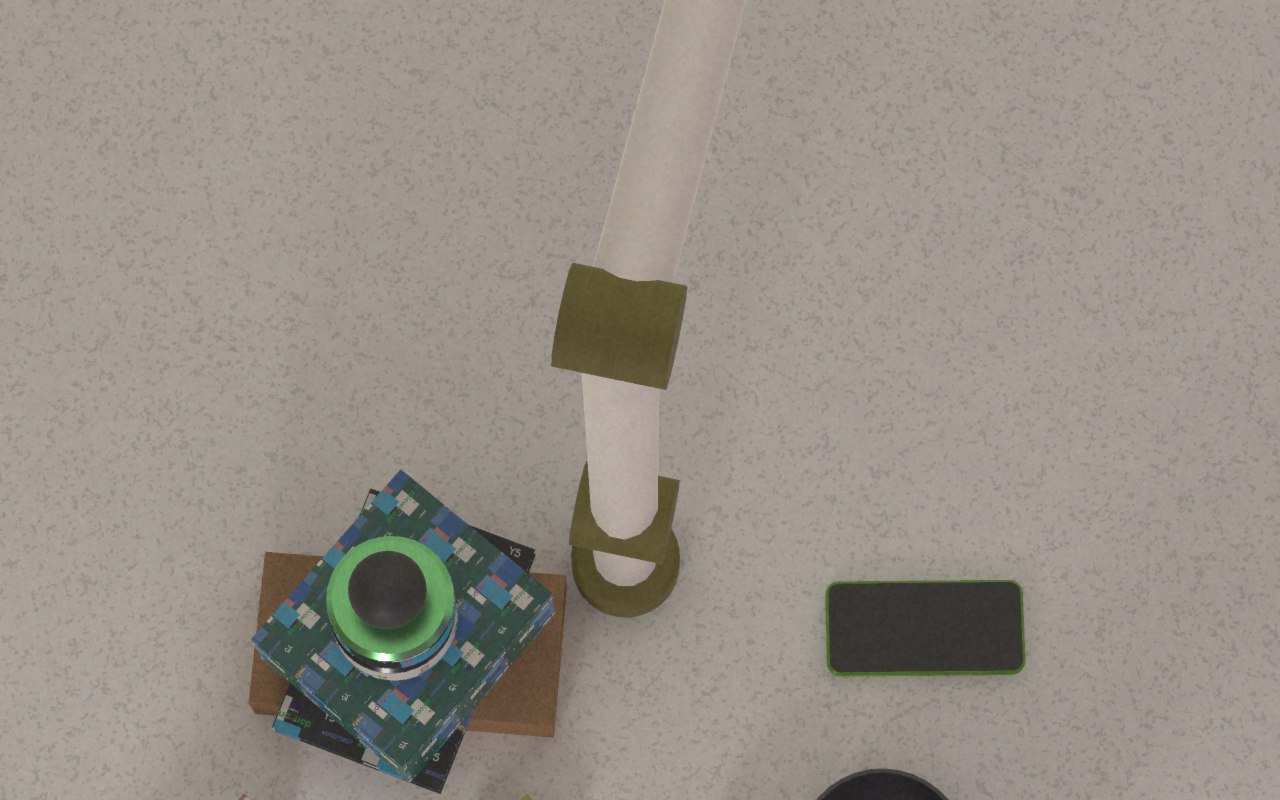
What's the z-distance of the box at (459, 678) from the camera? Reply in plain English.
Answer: It's about 7.8 feet away.
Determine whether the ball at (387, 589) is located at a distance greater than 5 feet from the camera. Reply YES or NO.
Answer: YES
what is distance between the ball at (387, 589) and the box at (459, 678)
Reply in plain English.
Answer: Somewhere around 0.4 feet.
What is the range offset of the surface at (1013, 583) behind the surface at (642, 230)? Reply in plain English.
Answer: Approximately 1.9 feet.
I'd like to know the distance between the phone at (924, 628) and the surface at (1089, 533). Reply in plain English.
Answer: Best guess: 0.5 feet.
